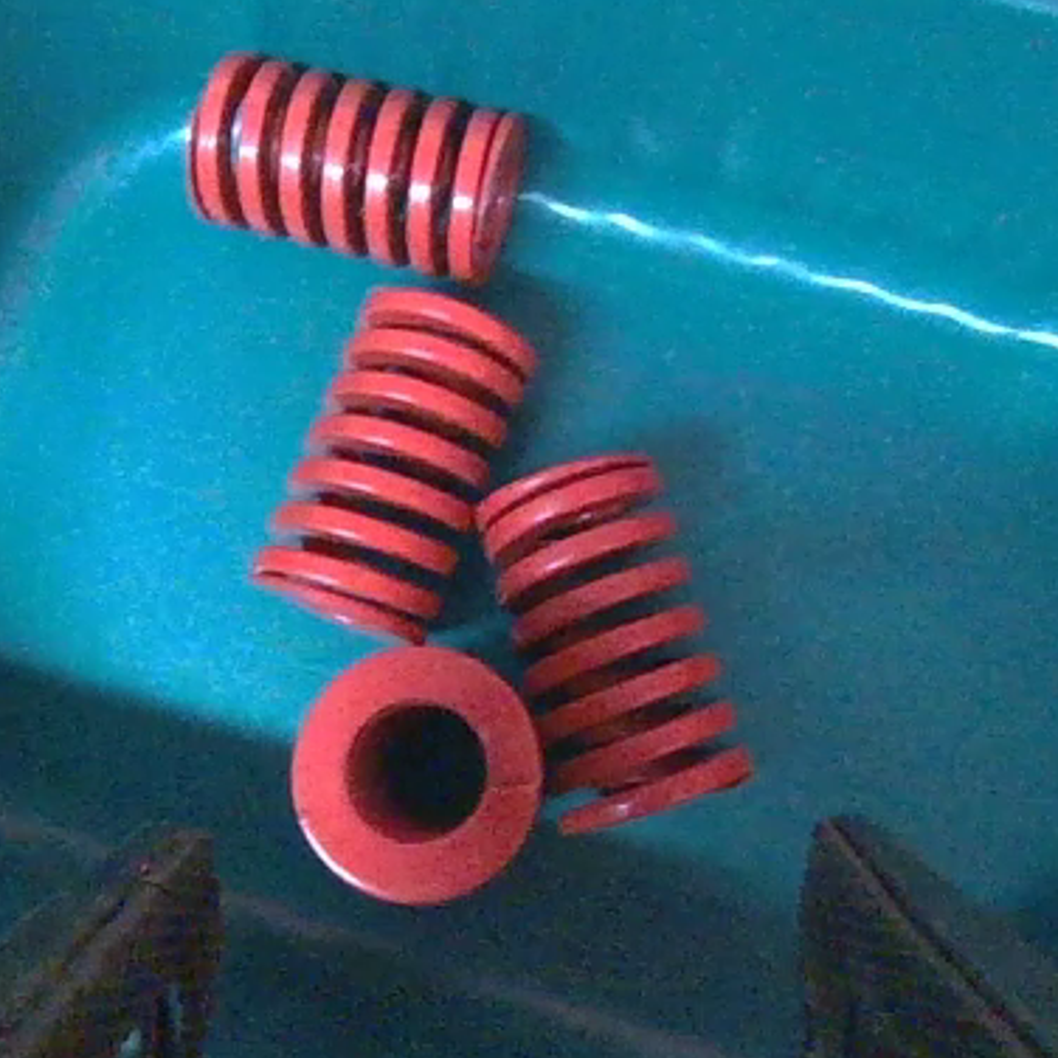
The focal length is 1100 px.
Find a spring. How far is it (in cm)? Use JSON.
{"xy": [316, 156], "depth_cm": 17.9}
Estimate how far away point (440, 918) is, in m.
0.172
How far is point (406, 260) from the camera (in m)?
0.187
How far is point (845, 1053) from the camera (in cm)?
8.4
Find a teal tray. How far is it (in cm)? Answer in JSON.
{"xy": [983, 288], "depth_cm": 18.7}
